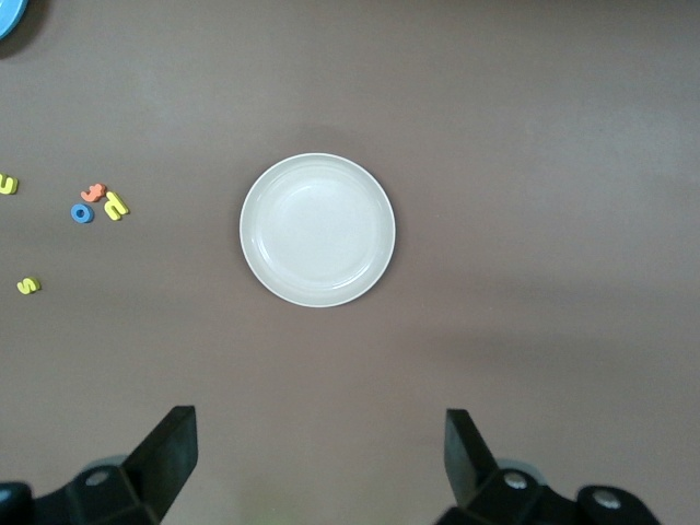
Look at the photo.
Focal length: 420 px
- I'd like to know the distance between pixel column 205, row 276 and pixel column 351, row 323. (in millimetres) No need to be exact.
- 212 mm
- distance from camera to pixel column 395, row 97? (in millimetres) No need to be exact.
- 527 mm
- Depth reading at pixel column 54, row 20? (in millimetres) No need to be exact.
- 520 mm
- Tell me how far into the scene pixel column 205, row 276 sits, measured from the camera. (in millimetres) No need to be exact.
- 582 mm
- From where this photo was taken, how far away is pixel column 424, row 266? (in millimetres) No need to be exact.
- 568 mm
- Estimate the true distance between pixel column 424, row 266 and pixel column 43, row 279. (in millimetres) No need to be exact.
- 533 mm
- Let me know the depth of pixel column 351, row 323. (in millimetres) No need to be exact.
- 587 mm
